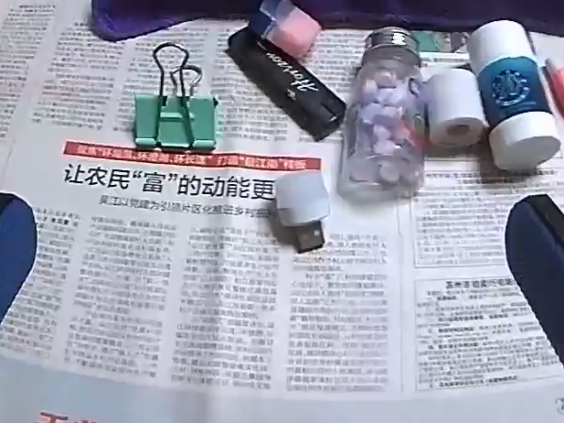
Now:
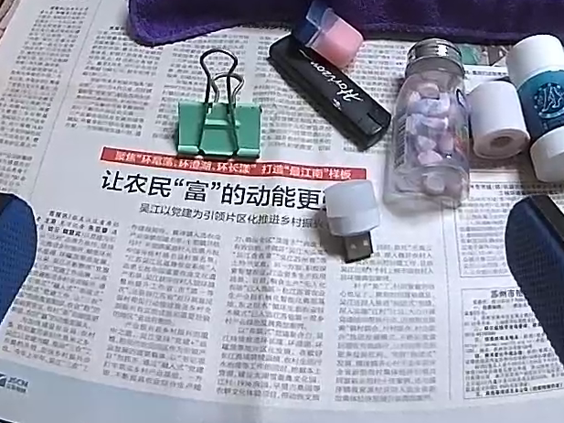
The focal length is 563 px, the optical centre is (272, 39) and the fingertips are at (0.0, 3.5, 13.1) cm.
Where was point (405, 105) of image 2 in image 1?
[361, 94]
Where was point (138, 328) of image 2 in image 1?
[97, 317]
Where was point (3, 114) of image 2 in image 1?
out of view
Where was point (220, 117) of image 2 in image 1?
[175, 109]
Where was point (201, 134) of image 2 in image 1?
[158, 126]
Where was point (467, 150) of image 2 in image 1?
[421, 139]
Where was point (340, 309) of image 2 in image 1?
[292, 299]
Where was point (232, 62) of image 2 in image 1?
[184, 56]
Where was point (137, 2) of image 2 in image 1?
out of view
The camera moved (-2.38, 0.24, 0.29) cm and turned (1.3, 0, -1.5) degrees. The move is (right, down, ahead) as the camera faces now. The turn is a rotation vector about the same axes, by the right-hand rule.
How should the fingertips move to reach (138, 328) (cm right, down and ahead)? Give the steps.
Match in image 1: (97, 317)
Lens distortion: too large to triangulate
Estimated depth ≈ 21.7 cm
Right of the camera ≈ -5.8 cm
Down from the camera ≈ 12.5 cm
Offset = (right, down, depth) − fingertips = (-5.8, 12.5, 21.7) − (0.0, 3.5, 13.1) = (-5.8, 9.0, 8.6) cm
Between the fingers? no
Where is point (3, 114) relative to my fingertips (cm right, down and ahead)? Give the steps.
Match in image 1: out of view, so can't triangulate
Estimated depth ≈ 29.2 cm
Right of the camera ≈ -15.3 cm
Down from the camera ≈ 4.3 cm
Offset = (right, down, depth) − fingertips = (-15.3, 4.3, 29.2) − (0.0, 3.5, 13.1) = (-15.3, 0.8, 16.1) cm
Between the fingers? no
